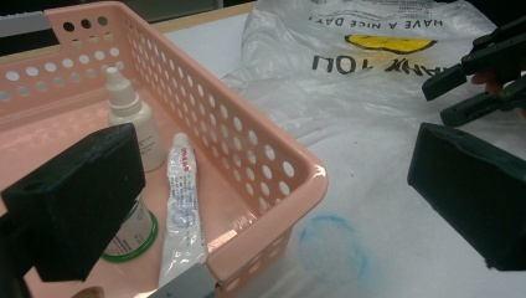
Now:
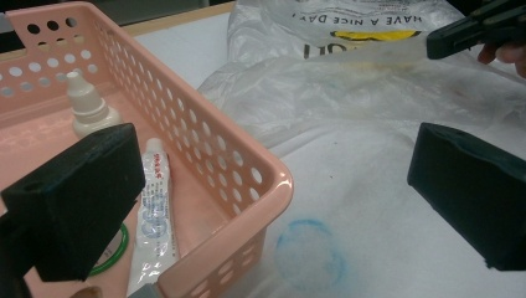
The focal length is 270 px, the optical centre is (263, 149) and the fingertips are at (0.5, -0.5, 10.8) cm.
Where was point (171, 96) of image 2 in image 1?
[202, 92]
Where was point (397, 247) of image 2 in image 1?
[419, 245]
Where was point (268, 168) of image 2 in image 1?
[302, 161]
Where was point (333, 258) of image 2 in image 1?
[355, 254]
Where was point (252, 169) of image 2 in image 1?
[284, 163]
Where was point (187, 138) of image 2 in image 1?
[215, 133]
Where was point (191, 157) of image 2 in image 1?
[217, 151]
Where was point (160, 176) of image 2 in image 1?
[188, 169]
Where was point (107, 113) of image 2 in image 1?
[140, 107]
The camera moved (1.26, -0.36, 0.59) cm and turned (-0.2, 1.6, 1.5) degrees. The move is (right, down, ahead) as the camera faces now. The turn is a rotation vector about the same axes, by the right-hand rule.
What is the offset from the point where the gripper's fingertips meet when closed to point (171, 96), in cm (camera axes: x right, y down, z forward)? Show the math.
In image 1: (202, 92)
Lens distortion: small
Without the rotation = (202, 92) rotated by (0.2, -1.6, -1.5) degrees = (192, 92)
Parallax in x = 192 - 171 = 21 px
Pixels from centre = 192 - 263 = -71 px
Depth = (focal length * move right - pixels from centre * move ahead) / parallax = (270 * 1.26 - (-71) * 0.59) / 21 = (340.2 - (-41.89)) / 21 = 382.09 / 21 = 18.2 cm
Right of the camera = (x - centre x) * depth / focal length = (171 - 263) * 18.2 / 270 = -6.2 cm
Down from the camera = (y - centre y) * depth / focal length = (96 - 149) * 18.2 / 270 = -3.6 cm
From the fingertips = (right, down, depth) - fingertips = (-6.2, -3.6, 18.2) - (0.5, -0.5, 10.8) = (-6.7, -3.1, 7.4) cm
If I closed now, would that point be between the fingertips? no
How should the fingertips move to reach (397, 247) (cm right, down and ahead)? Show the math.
In image 1: (419, 245)
Lens distortion: small
Without the rotation = (419, 245) rotated by (0.2, -1.6, -1.5) degrees = (411, 239)
Parallax in x = 411 - 397 = 14 px
Pixels from centre = 411 - 263 = 148 px
Depth = (focal length * move right - pixels from centre * move ahead) / parallax = (270 * 1.26 - 148 * 0.59) / 14 = (340.2 - 87.32) / 14 = 252.88 / 14 = 18.1 cm
Right of the camera = (x - centre x) * depth / focal length = (397 - 263) * 18.1 / 270 = 9.0 cm
Down from the camera = (y - centre y) * depth / focal length = (247 - 149) * 18.1 / 270 = 6.6 cm
From the fingertips = (right, down, depth) - fingertips = (9.0, 6.6, 18.1) - (0.5, -0.5, 10.8) = (8.5, 7.1, 7.3) cm
If I closed now, would that point be between the fingertips? no
